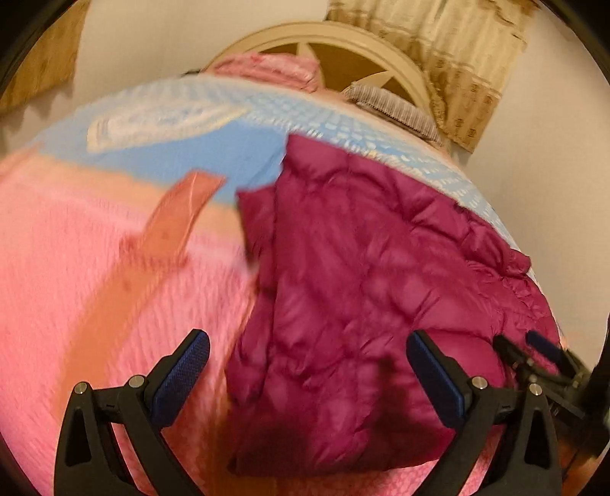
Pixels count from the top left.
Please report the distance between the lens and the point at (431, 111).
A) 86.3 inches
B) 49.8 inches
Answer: B
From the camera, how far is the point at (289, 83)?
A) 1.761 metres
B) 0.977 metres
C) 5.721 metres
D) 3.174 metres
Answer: B
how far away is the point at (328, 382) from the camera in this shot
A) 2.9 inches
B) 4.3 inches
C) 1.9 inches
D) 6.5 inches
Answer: B
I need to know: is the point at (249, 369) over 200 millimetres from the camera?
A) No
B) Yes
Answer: A
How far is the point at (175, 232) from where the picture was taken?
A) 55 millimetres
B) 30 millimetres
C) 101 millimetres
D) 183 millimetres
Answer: D
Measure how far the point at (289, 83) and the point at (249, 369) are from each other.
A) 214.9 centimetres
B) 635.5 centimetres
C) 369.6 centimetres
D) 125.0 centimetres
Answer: D
